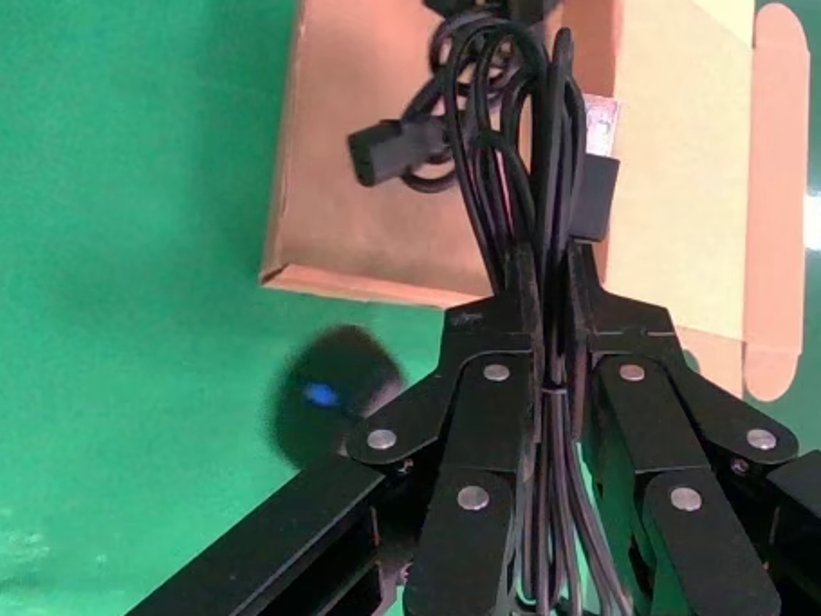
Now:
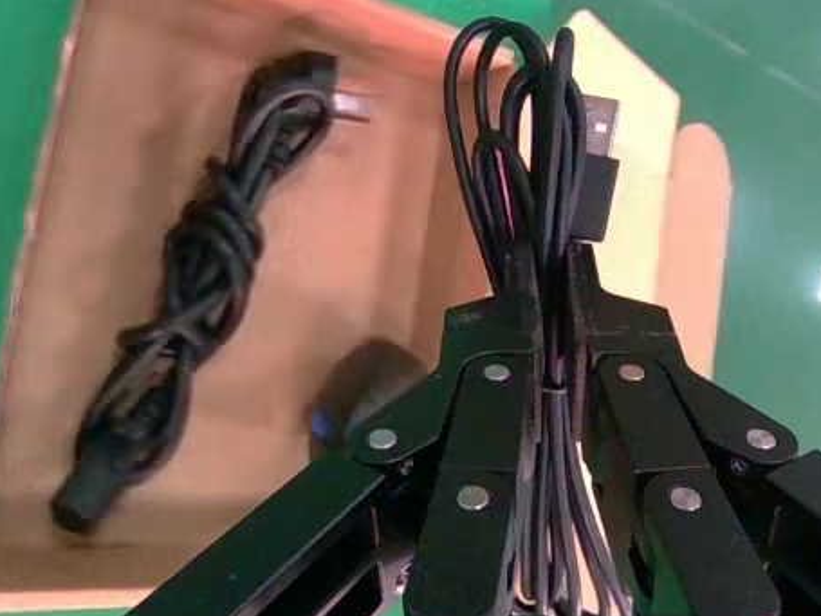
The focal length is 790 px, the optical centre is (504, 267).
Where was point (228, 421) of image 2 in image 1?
[429, 220]
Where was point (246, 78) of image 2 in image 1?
out of view
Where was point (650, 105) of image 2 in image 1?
out of view
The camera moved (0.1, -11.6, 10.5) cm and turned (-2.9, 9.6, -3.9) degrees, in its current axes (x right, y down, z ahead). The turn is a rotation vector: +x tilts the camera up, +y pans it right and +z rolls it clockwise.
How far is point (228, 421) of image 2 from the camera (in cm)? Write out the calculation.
Match in image 1: (429, 220)
Lens distortion: small
Without the rotation = (429, 220) rotated by (2.9, -9.6, 3.9) degrees = (296, 168)
Shift in y = 168 - 421 = -253 px
Pixels from centre = 168 - 267 = -99 px
Depth = (focal length * move down - pixels from centre * move ahead) / shift = (790 * (-11.6) - (-99) * 10.5) / (-253) = (-9164 - (-1039.5)) / (-253) = -8124.5 / (-253) = 32.1 cm
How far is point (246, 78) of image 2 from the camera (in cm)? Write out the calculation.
Match in image 1: out of view, so can't triangulate
Depth ~ 33.0 cm
